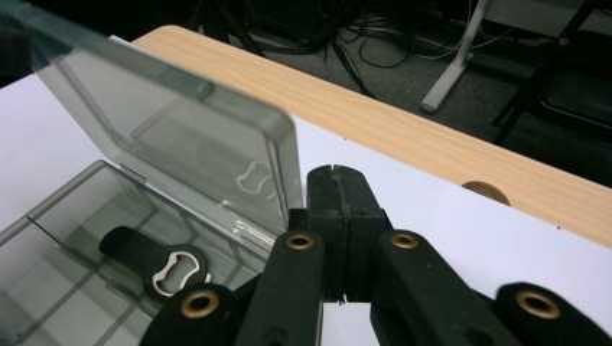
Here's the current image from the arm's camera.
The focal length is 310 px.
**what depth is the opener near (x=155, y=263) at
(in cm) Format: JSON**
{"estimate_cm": 23.6}

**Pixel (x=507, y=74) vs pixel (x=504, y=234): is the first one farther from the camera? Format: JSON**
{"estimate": true}

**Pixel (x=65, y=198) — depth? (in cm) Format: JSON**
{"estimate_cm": 24.8}

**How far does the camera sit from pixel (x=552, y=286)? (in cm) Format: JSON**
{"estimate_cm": 23.2}

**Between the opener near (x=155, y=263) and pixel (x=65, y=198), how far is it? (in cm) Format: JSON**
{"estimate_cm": 9.2}

